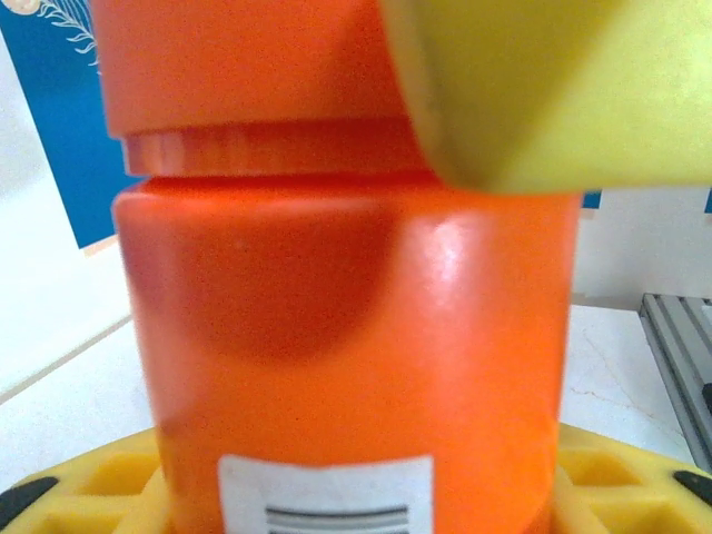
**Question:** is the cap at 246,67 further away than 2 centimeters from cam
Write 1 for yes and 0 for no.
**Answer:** 1

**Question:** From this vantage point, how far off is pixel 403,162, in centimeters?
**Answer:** Maybe 4.6 centimeters.

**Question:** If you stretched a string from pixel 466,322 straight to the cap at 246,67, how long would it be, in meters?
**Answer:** approx 0.035 meters

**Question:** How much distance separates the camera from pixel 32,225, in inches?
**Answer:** Somewhere near 21.1 inches.

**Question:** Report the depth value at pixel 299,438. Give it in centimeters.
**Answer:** I'd estimate 4.9 centimeters.

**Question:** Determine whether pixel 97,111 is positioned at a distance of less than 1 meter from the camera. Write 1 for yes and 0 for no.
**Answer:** 1

